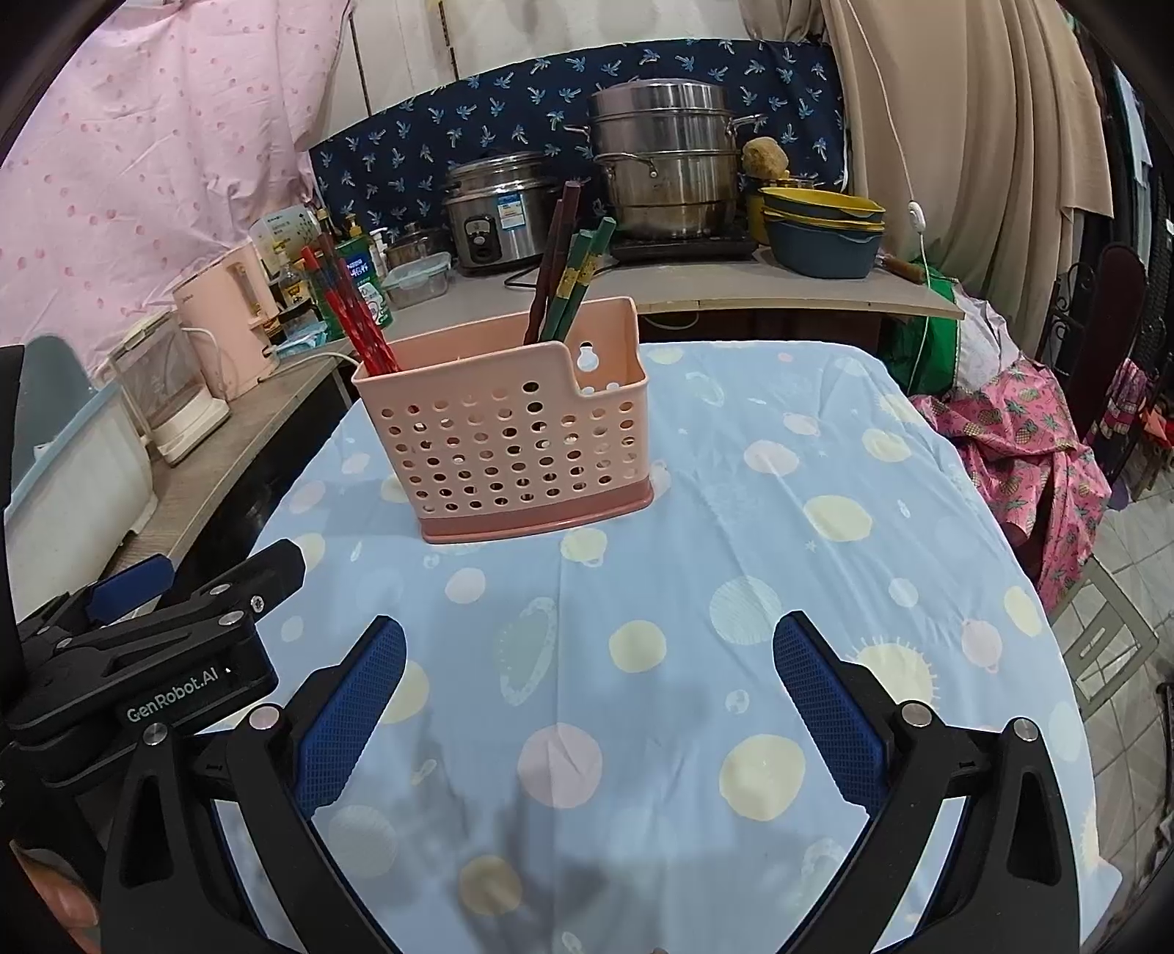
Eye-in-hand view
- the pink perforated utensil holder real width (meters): 0.180
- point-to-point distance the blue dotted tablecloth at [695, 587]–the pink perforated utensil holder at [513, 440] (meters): 0.150
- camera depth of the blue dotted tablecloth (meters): 0.284
